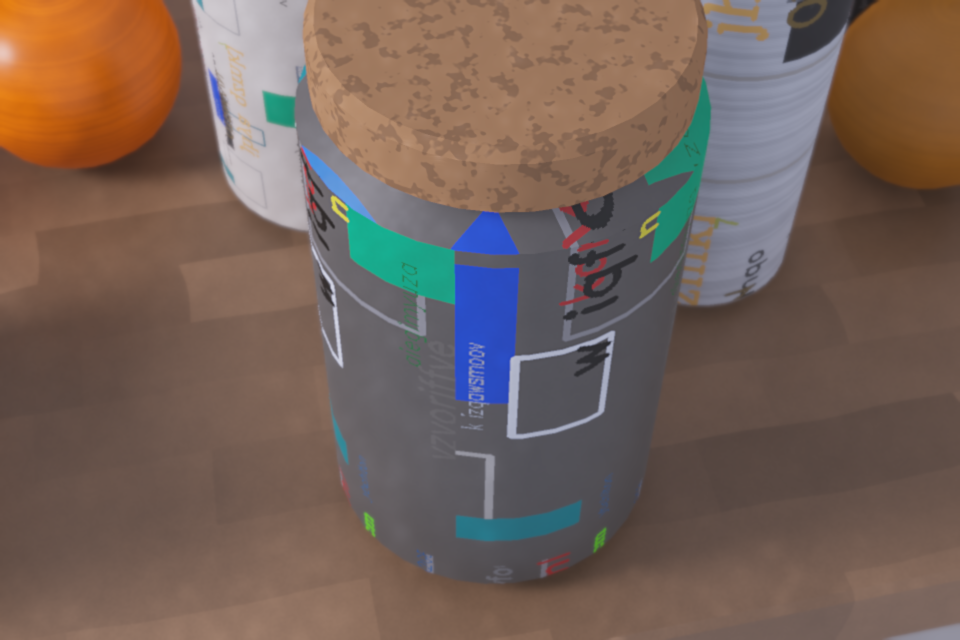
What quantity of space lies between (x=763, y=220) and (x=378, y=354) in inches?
5.11

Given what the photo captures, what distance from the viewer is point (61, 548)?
0.333 metres

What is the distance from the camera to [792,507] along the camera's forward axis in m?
0.342

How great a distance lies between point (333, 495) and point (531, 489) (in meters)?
0.070

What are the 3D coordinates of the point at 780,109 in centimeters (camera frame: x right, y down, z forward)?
(6.9, -4.8, 32.3)

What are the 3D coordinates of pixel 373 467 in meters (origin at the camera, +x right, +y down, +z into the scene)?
(-0.023, 0.032, 0.303)

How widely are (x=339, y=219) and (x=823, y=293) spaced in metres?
0.184

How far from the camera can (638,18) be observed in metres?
0.240

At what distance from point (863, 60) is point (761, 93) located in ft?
0.253

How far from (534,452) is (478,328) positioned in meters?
0.042

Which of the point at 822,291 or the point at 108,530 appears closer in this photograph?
the point at 108,530

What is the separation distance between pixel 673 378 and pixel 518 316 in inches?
5.09

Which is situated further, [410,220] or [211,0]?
[211,0]

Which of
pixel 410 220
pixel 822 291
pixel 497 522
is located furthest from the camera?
pixel 822 291

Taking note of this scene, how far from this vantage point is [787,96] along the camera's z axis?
0.320 m

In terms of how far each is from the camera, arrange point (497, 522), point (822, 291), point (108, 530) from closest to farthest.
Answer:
point (497, 522) < point (108, 530) < point (822, 291)

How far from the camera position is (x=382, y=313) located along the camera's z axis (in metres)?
0.256

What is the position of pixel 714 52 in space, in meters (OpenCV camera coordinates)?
(0.052, -0.059, 0.309)

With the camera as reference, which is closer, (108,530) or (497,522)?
(497,522)

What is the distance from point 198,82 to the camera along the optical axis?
0.436 meters

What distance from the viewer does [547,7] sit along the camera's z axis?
24.2cm

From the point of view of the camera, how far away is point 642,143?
0.228 m

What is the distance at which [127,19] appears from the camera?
0.378m
